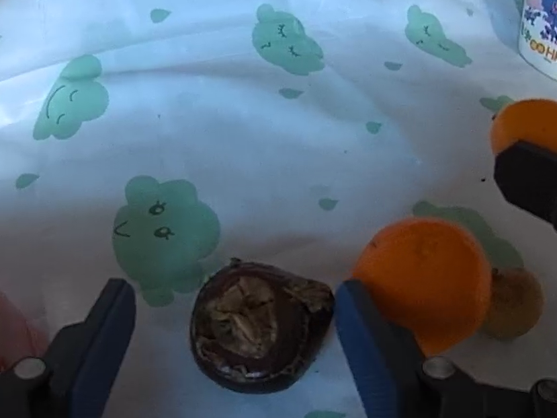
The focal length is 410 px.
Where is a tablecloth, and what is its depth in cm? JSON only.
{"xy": [245, 99], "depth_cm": 22.4}
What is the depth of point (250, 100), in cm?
22.3
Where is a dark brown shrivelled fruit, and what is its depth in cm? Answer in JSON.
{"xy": [258, 342], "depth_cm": 10.8}
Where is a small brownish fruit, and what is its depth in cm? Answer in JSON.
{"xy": [510, 312], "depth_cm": 11.3}
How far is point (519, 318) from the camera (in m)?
0.112
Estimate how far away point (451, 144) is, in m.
0.194
